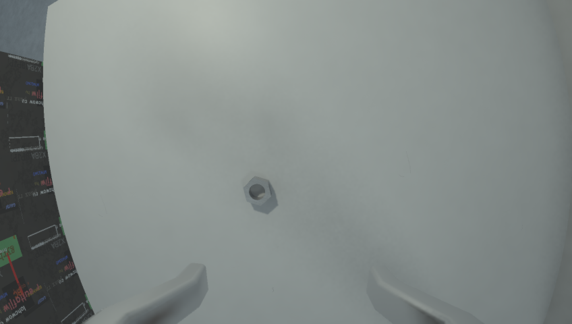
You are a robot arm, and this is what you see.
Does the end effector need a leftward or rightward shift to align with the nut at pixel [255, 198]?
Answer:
Left.
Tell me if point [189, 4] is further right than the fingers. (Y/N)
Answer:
N.
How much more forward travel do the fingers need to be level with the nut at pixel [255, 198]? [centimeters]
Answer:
15.3 cm.
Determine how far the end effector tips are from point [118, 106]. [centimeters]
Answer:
27.9 cm.
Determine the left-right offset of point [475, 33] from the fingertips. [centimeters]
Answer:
24.1 cm right.
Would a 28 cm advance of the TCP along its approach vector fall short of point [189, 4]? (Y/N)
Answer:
N.
